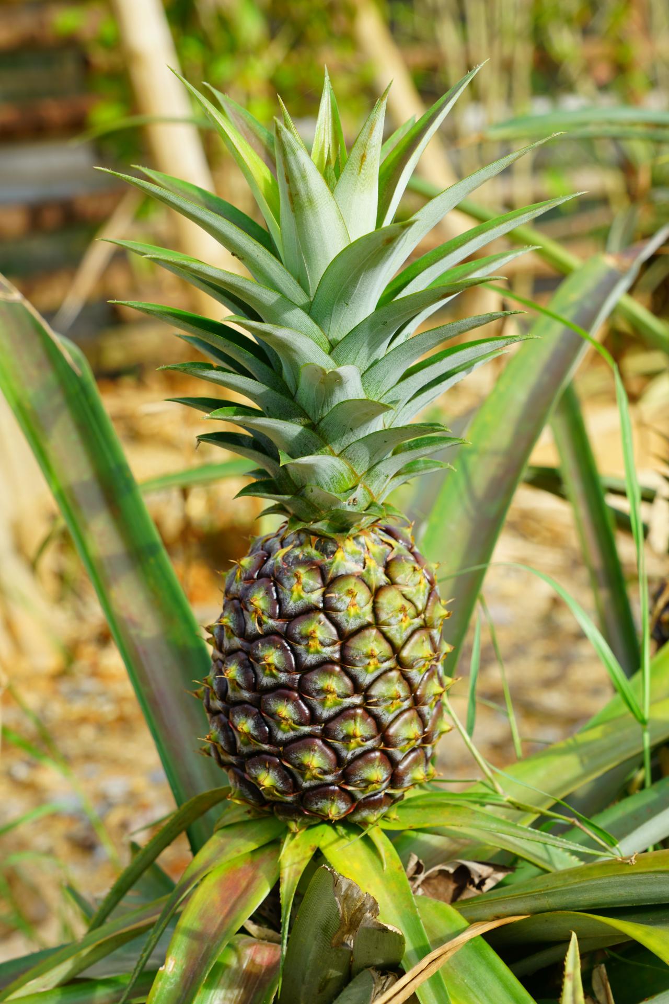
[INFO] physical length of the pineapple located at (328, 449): 325 millimetres.
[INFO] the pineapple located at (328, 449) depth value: 541 millimetres.
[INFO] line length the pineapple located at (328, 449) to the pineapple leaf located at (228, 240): 102 millimetres.
